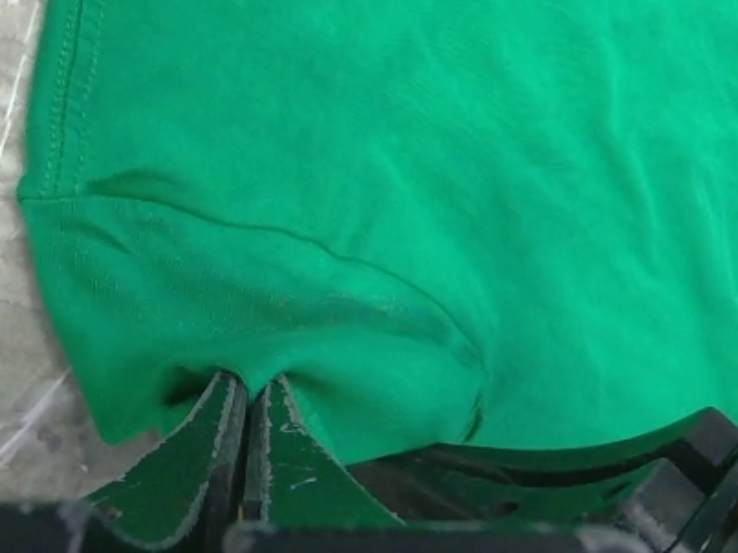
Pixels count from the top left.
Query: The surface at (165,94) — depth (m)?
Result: approx. 0.20 m
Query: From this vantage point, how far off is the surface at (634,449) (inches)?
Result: approx. 7 in
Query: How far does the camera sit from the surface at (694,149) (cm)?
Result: approx. 37 cm
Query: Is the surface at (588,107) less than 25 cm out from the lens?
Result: nope
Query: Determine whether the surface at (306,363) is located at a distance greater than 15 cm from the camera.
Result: yep
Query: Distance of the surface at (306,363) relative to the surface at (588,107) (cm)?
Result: approx. 18 cm
